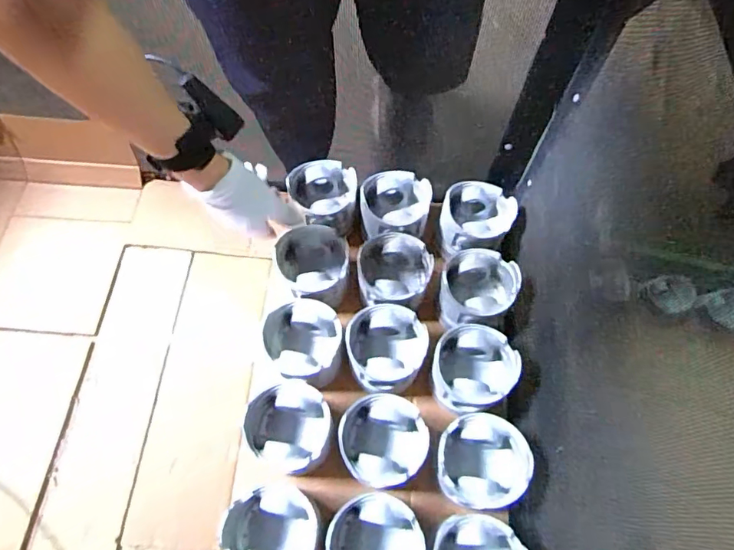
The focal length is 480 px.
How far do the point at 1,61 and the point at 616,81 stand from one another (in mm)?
687

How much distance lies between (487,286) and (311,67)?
393 millimetres

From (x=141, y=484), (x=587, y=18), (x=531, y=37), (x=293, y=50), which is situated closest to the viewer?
(x=587, y=18)

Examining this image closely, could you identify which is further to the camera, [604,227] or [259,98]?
[259,98]

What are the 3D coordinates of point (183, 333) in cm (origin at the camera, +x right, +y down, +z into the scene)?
(-24.1, 7.7, 63.6)

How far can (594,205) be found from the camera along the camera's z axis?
0.482 metres

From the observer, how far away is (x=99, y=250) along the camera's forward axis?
0.699m

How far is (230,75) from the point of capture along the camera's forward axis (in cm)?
67.4

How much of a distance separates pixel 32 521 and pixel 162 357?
215 mm

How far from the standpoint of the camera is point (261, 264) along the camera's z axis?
2.241ft

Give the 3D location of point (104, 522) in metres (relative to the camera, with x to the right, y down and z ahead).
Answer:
(-0.289, 0.273, 0.534)

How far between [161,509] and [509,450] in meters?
0.396

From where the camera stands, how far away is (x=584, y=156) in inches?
19.54

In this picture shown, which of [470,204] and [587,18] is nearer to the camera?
[587,18]

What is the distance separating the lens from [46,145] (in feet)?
2.353

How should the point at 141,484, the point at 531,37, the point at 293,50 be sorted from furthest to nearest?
the point at 293,50 > the point at 141,484 > the point at 531,37

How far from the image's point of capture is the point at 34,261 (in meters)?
0.682

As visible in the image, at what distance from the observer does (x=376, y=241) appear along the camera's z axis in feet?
2.002

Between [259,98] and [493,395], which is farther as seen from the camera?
[259,98]

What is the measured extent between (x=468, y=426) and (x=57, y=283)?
580mm

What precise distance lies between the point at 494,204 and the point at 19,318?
2.152 ft

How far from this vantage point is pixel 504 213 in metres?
0.669

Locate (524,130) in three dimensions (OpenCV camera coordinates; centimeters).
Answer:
(19.3, -17.7, 59.3)
